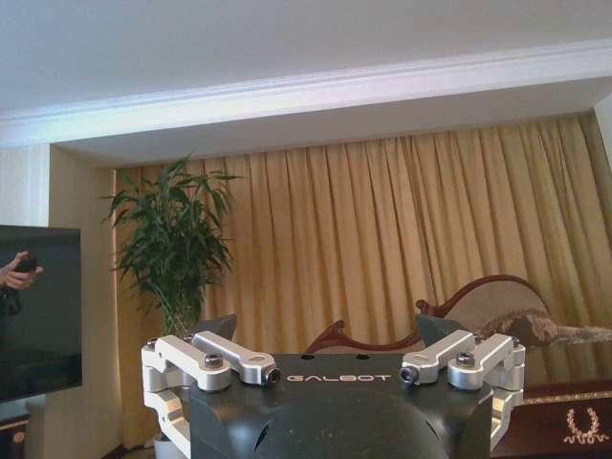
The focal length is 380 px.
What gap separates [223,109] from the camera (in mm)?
2488

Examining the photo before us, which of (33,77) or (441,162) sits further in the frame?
(441,162)

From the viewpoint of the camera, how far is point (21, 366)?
2000mm

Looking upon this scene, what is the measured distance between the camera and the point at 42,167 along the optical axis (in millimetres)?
2486

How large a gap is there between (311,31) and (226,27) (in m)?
0.45

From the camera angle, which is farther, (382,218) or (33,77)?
(382,218)

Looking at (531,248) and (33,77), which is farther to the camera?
(531,248)

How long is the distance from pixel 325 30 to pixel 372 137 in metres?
1.24

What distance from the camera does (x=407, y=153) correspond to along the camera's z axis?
3222mm

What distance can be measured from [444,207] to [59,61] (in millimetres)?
2836

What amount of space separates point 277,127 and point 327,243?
100.5 cm

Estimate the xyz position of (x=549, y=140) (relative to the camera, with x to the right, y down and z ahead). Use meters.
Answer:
(2.070, -0.809, 3.198)

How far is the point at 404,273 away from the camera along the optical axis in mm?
3035

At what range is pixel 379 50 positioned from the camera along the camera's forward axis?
89.49 inches

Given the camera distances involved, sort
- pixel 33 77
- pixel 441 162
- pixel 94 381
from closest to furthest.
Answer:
pixel 33 77 → pixel 94 381 → pixel 441 162

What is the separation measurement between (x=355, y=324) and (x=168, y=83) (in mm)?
2185

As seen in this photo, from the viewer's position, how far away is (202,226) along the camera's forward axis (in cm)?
253.6

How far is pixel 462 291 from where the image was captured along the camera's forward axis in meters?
2.49

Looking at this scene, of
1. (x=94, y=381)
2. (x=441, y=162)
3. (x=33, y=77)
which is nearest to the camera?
(x=33, y=77)

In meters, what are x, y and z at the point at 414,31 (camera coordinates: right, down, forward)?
(0.606, -1.153, 2.118)

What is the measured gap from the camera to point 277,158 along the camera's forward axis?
325.6 cm

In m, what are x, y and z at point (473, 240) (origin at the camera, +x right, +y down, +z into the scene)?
(1.354, 0.049, 3.056)

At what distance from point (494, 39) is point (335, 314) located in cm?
217.2
